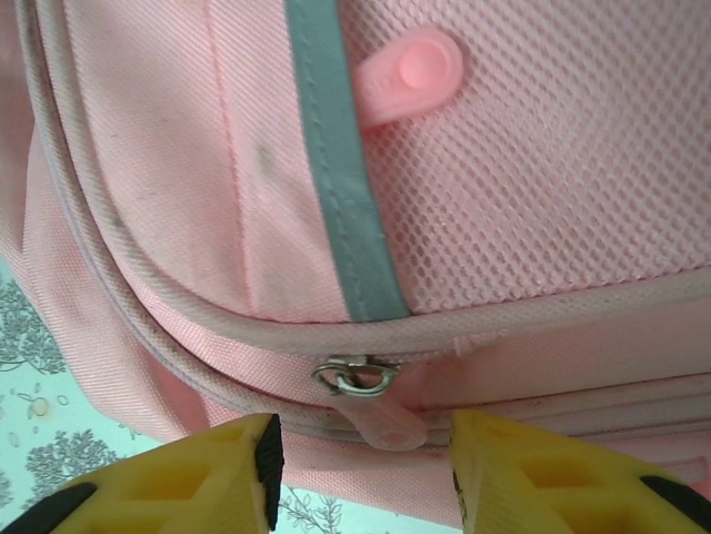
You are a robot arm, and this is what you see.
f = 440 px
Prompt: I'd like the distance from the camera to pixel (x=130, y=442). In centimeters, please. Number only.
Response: 20.7

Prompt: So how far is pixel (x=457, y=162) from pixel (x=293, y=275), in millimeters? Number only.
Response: 35

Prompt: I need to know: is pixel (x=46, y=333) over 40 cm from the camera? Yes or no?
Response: No

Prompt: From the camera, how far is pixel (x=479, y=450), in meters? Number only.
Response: 0.073

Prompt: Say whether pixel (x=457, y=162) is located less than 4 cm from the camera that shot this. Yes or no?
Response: No

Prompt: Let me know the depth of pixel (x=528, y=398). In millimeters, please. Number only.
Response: 104

